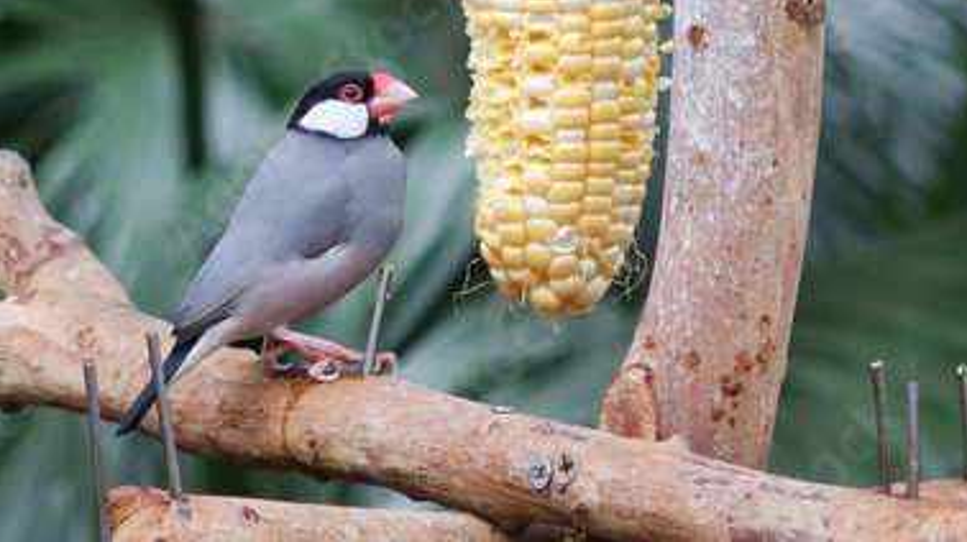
### Jaw opening for the metal nail at (165, 418)? Use meters.
The metal nail at (165, 418): about 0.003 metres.

### Figure out the length of the grey bird. Use meters.
Somewhere around 0.144 metres.

### Please compare the metal nail at (165, 418) and the grey bird and say which is nearer to the camera.
The metal nail, it seems.

